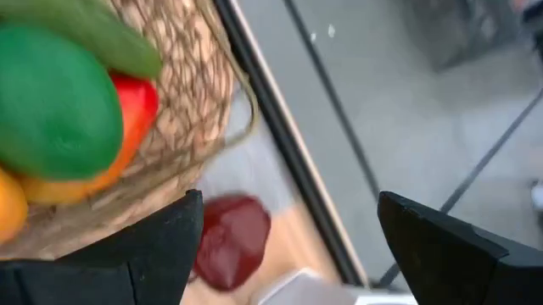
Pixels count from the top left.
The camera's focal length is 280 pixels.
**Question:** Scanning the image left to right, which of the glossy red fruit at (236,216) or the orange fruit at (13,206) would the arm reach last?
**Answer:** the glossy red fruit

**Question:** If the orange fruit at (13,206) and the glossy red fruit at (236,216) swapped places, would the orange fruit at (13,206) look smaller to the camera afterward?
**Answer:** yes

**Question:** Of the orange fruit at (13,206) or the glossy red fruit at (236,216), which would a right-moving sweep hit last?
**Answer:** the glossy red fruit

